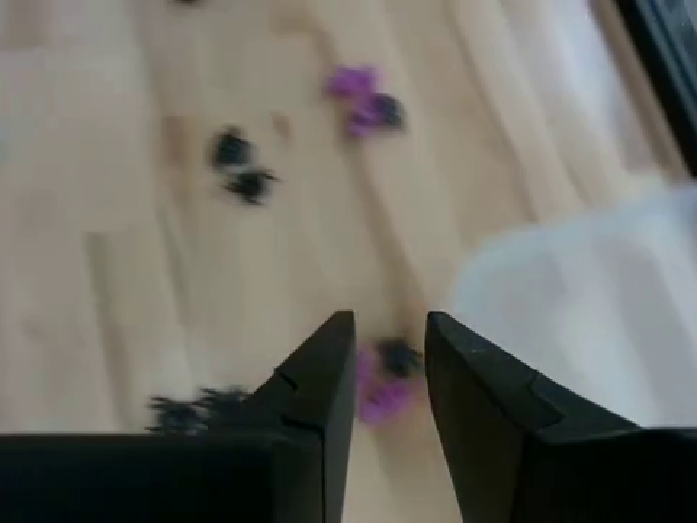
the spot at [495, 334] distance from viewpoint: 11in
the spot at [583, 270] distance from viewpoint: 12in
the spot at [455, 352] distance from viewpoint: 3in
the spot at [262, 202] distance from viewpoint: 11in
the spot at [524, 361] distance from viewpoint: 11in
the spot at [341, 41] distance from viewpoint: 13in
